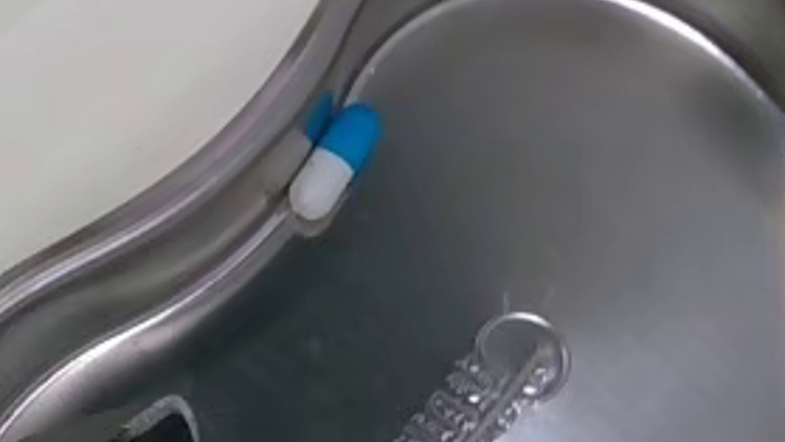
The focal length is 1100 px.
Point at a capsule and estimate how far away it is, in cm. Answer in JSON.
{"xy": [353, 136], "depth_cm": 17.6}
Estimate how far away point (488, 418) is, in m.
0.18
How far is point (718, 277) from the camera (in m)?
0.19
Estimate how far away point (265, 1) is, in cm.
19.0
